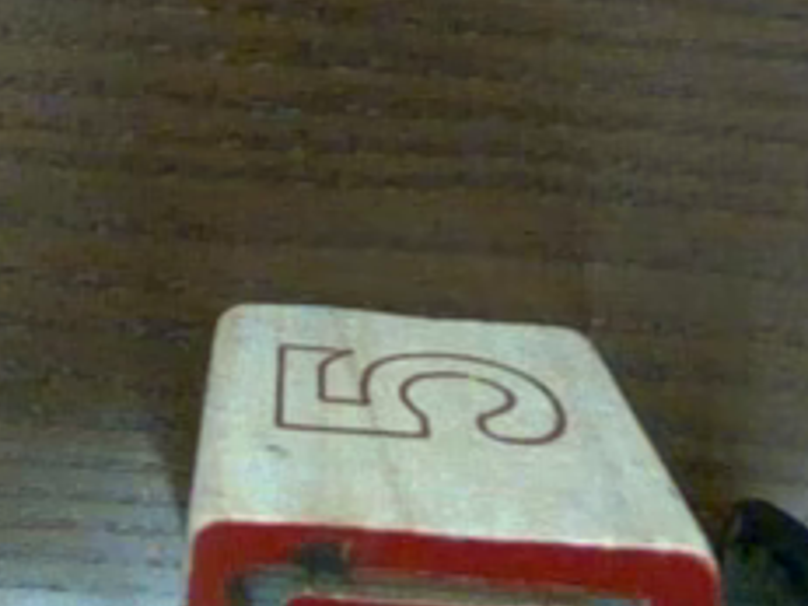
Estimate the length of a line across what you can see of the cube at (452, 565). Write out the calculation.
Actual size ≈ 2.9 cm
Opposite edges: (191, 546), (714, 585)
Size in pixels = √((714 - 191)² + (585 - 546)²) = 524 px
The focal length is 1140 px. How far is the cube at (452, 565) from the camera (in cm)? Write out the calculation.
Distance from the camera = focal length × actual size / size in pixels = 1140 × 2.9 / 524 = 6.3 cm
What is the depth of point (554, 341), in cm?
8.8
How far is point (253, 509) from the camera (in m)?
0.063
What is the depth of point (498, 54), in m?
0.087
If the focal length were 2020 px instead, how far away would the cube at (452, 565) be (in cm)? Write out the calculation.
Distance from the camera = focal length × actual size / size in pixels = 2020 × 2.9 / 524 = 11.2 cm
